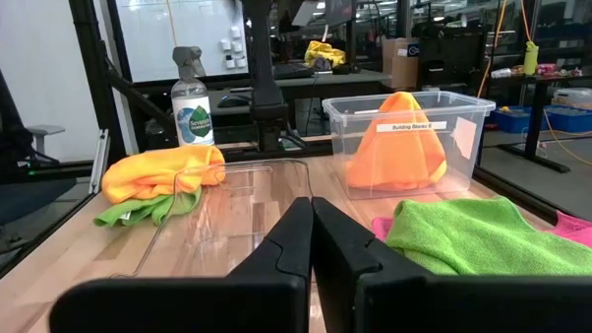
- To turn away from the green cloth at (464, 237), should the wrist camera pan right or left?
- left
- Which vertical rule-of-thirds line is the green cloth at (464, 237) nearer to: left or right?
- right
